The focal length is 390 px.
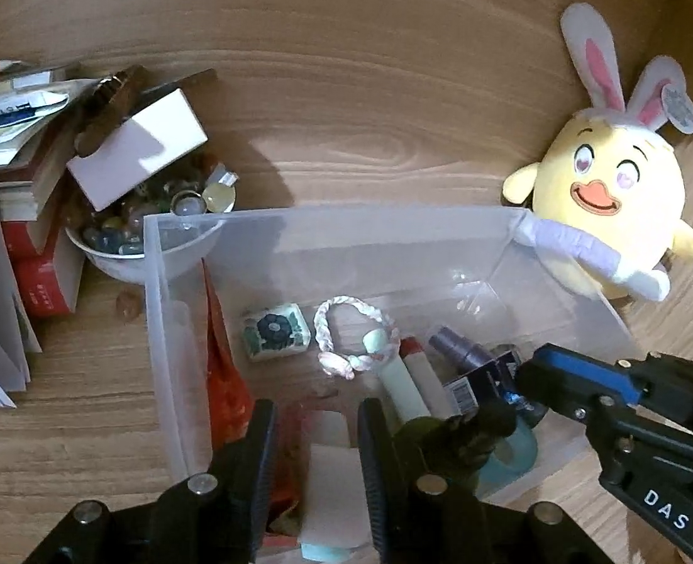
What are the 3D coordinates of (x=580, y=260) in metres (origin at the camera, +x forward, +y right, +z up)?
(0.275, 0.191, 0.021)

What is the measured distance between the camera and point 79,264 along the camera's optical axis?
0.676ft

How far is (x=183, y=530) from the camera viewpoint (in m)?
0.058

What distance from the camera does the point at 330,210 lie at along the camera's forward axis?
198 millimetres

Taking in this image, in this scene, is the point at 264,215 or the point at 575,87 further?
the point at 575,87

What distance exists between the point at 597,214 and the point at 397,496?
11.95 inches

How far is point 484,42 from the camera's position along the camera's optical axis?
0.260 m

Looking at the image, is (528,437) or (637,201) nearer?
(528,437)

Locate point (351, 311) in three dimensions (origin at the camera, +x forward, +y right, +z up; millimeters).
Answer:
(256, 3, -19)

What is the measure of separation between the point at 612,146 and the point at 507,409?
0.933ft

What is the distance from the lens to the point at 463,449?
0.366 ft

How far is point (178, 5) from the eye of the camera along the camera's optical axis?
0.178m

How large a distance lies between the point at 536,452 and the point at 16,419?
0.965 feet

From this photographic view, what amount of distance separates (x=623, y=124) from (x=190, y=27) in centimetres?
34.7

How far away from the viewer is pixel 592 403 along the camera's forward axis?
12.9 cm

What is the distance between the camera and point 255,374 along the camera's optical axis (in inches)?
7.83

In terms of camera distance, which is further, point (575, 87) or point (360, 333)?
point (575, 87)
